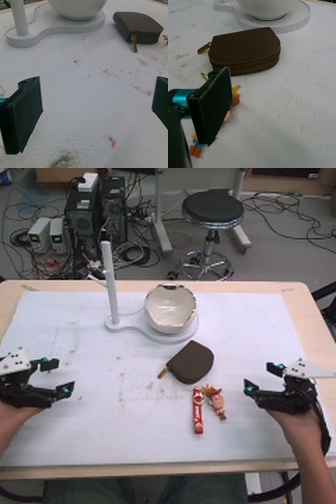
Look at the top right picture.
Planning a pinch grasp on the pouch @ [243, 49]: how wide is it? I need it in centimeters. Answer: The true width of the pouch @ [243, 49] is 10.0cm.
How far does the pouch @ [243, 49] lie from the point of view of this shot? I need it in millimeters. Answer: In this image, the depth of the pouch @ [243, 49] is roughly 217mm.
